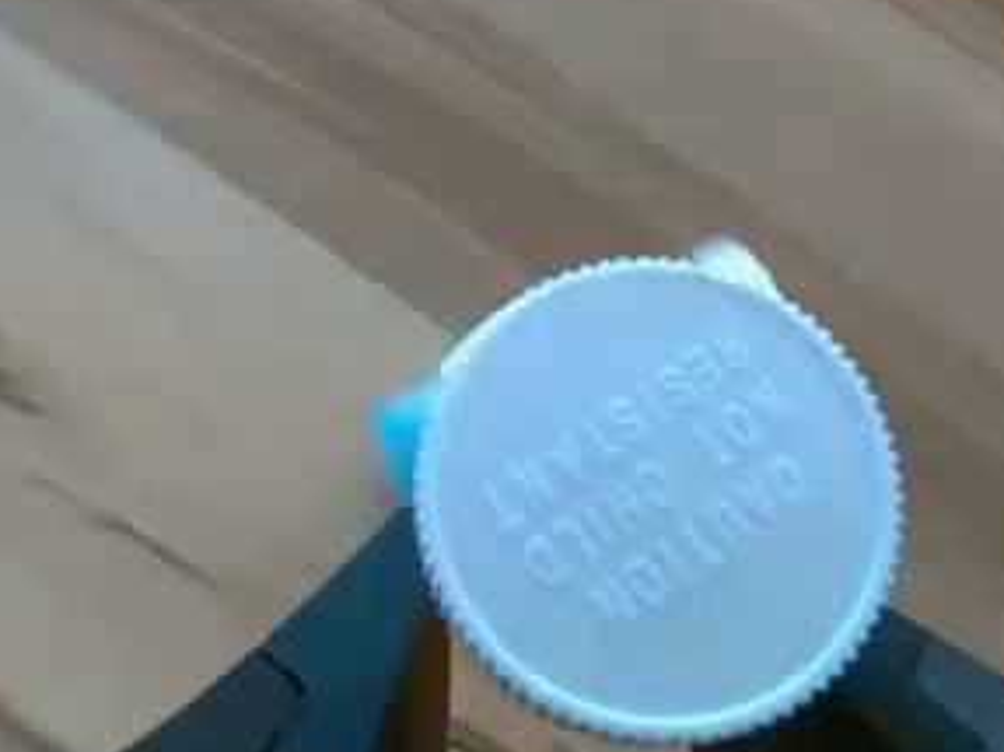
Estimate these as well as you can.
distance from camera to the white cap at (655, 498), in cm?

6.8 centimetres

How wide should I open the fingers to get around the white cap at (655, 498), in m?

0.029 metres

